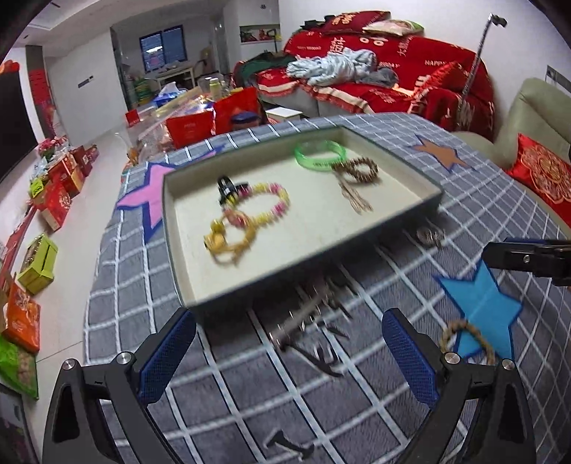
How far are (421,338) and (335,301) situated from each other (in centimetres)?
10.0

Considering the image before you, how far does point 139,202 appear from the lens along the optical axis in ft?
0.945

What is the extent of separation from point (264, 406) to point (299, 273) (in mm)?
101

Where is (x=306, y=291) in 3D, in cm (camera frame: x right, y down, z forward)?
(1.7, 4.7, 17.8)

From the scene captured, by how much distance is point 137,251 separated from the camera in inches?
8.67

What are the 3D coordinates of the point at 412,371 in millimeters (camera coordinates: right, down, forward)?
(49, 53, 65)

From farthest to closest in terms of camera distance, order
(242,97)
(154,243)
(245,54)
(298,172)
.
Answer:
1. (245,54)
2. (242,97)
3. (298,172)
4. (154,243)

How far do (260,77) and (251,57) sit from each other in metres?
2.417

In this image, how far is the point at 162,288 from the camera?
0.186m

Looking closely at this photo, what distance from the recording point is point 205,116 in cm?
60.9

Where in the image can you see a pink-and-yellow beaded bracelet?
(266, 203)

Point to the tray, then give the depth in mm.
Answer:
(404, 213), 190 mm

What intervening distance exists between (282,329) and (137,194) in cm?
30.7

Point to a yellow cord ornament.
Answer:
[227, 238]

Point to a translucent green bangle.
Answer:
[319,153]

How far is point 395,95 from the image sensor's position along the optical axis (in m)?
1.041

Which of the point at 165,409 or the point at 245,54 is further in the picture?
the point at 245,54

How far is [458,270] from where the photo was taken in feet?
0.583

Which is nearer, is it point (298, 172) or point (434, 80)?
point (298, 172)

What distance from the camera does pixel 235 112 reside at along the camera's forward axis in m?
0.718

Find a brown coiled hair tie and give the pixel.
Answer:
(356, 170)

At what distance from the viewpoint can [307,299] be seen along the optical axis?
17.3cm
